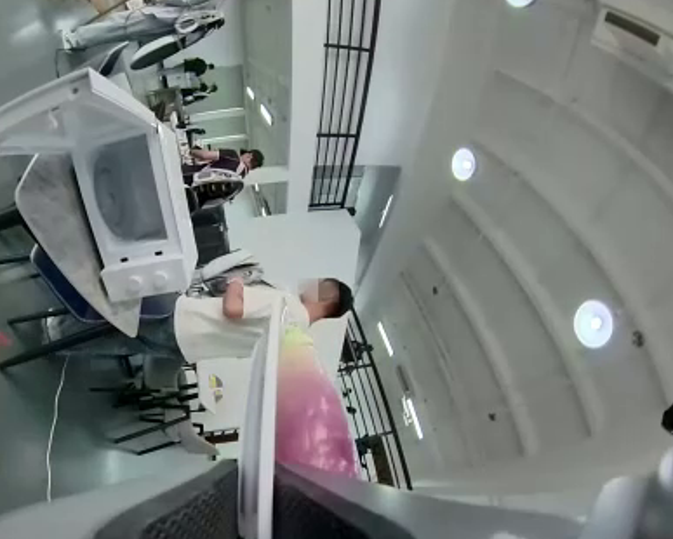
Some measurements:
1. Between the eggplant @ x=313, y=418 and the surface at x=439, y=223, how much farther out is the latter?
Options: 1502 cm | 919 cm | 344 cm | 563 cm
563 cm
2. Between the surface at x=117, y=280 and the surface at x=258, y=197, how much farther out is the latter?
Options: 481 cm | 1053 cm
481 cm
3. Between the surface at x=299, y=472 and the white microwave @ x=110, y=192, how much farther out is the latter?
Options: 47 cm | 78 cm | 28 cm
47 cm
